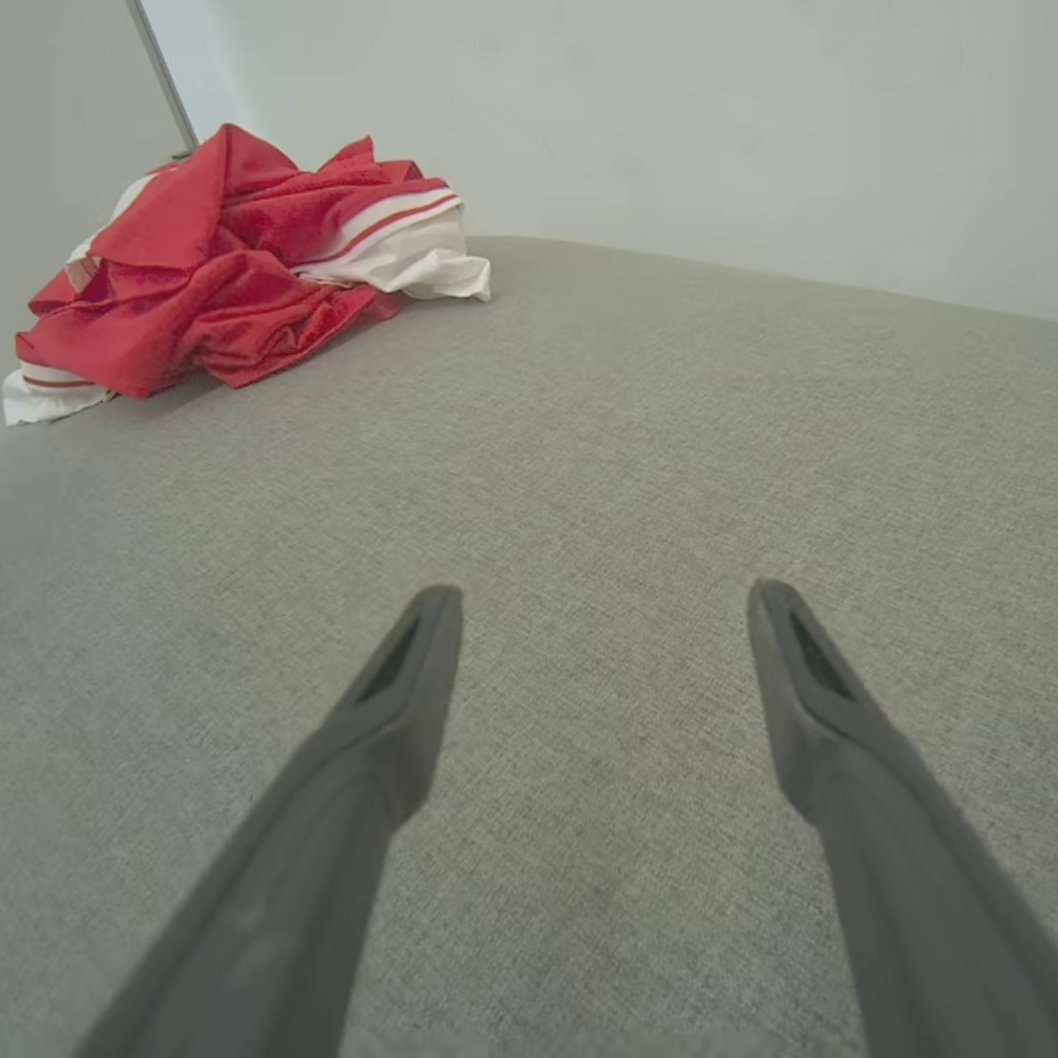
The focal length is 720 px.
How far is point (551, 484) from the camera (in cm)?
26.4
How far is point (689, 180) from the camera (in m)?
0.62
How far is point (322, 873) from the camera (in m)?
0.07
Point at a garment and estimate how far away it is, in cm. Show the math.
Location: (232, 272)
Edge pixels: (182, 158), (261, 379)
Size in the image = √((261 − 182)² + (379 − 158)²) = 235 px
Physical size ≈ 12.8 cm
Depth = focal length × physical size / size in the image = 720 × 12.8 / 235 = 39.2 cm
